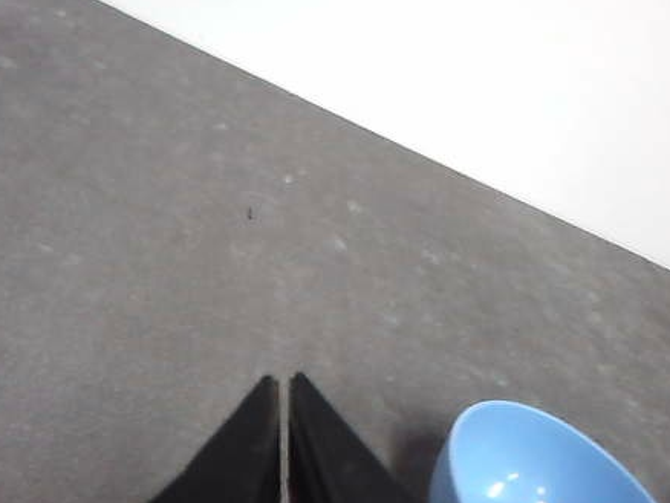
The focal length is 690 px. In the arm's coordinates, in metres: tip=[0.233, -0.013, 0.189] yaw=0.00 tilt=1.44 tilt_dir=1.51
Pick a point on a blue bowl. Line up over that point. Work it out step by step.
Blue bowl: at (557, 502)
Spot straight below the gripper: below the picture
Gap right in the picture ~ 0.223 m
Gap up in the picture ~ 0.162 m
Picture right, in the arm's axes = (cos(yaw), sin(yaw)) = (cos(0.00), sin(0.00)) = (1.000, 0.000)
Picture up, in the arm's axes = (-sin(yaw), cos(yaw)) = (0.000, 1.000)
Move = gap right * picture right + gap up * picture up = 0.223 * (1.000, 0.000) + 0.162 * (0.000, 1.000) = (0.223, 0.162) m
New position = tip + move = (0.233, -0.013) + (0.223, 0.162) = (0.456, 0.149) m
Length of the move = sqrt(0.223**2 + 0.162**2) = 0.276 m
Lined up before the move (within 0.02 m)? 0.276 >= 0.02, so no
